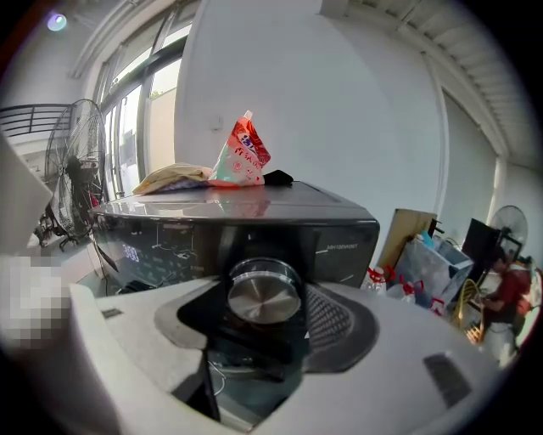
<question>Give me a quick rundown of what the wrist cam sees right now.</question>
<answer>The gripper is right in front of an appliance with a dark, glossy front panel and a knob, with a few items lying on its top. Behind it is a bright room with pale walls and tall windows on the left. There are fans on both sides and some clutter on the right.</answer>
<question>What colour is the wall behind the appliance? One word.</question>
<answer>white</answer>
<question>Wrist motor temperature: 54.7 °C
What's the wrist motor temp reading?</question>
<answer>54.7 °C</answer>
<question>How much distance separates the camera from the spot at (360, 279)?</question>
<answer>11.4 cm</answer>
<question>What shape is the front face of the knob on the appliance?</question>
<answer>round</answer>
